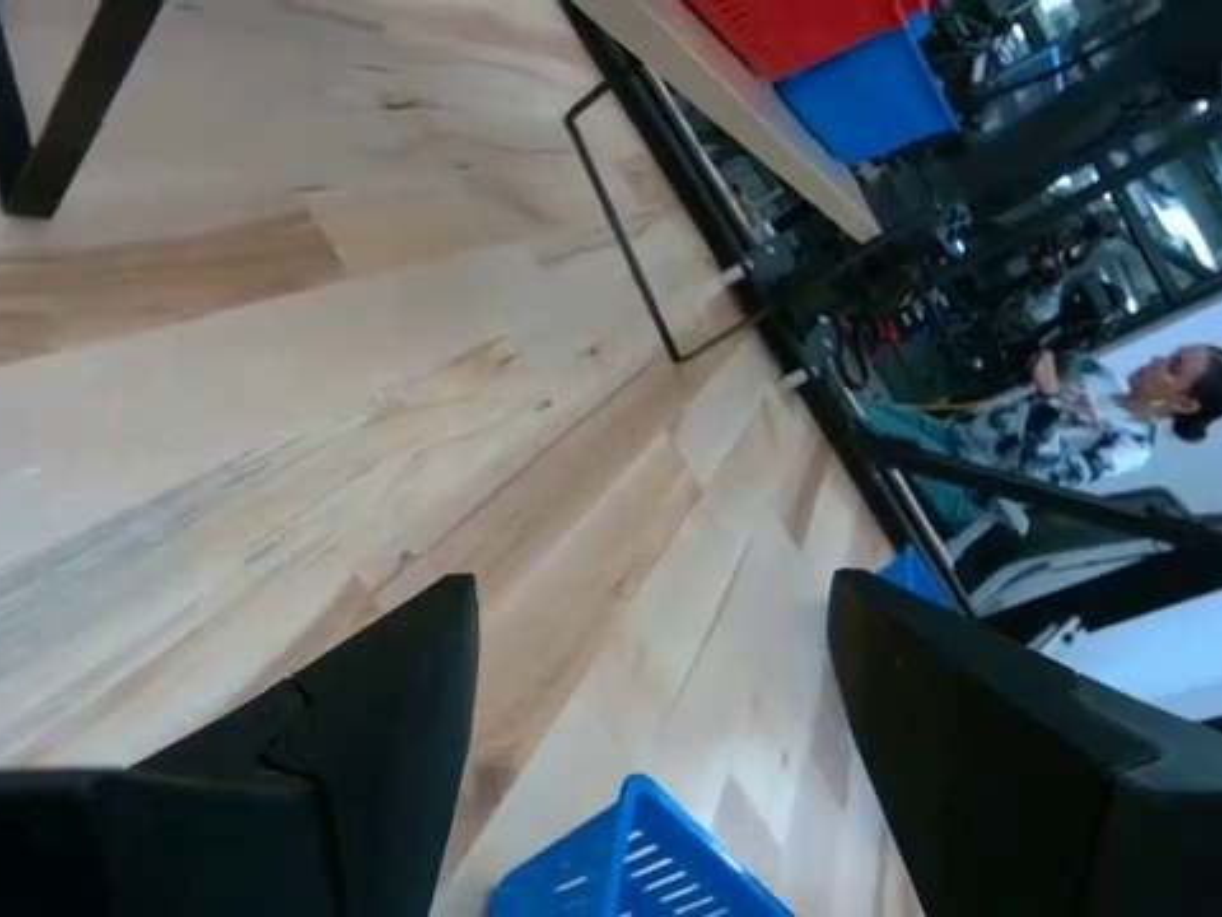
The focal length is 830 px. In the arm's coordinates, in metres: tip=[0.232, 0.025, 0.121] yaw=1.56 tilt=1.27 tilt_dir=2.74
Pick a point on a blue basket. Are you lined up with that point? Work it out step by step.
Blue basket: pixel (589, 869)
Spot straight below the gripper: (123, 837)
Gap right in the picture ≈ 0.097 m
Gap up in the picture ≈ 0.006 m, ignoring height (the point only appears below the landing spot because of the viewpoint)
Picture right, in the arm's axes = (cos(yaw), sin(yaw)) = (cos(1.56), sin(1.56)) = (0.011, 1.000)
Picture up, in the arm's axes = (-sin(yaw), cos(yaw)) = (-1.000, 0.011)
Move = gap right × picture right + gap up × picture up = 0.097 × (0.011, 1.000) + 0.006 × (-1.000, 0.011) = (-0.005, 0.097) m
Target = tip + move = (0.232, 0.025) + (-0.005, 0.097) = (0.227, 0.122) m
Distance to move = √((-0.005)² + 0.097²) = 0.097 m
Lined up (within 0.02 m)? 0.097 ≥ 0.02, so no
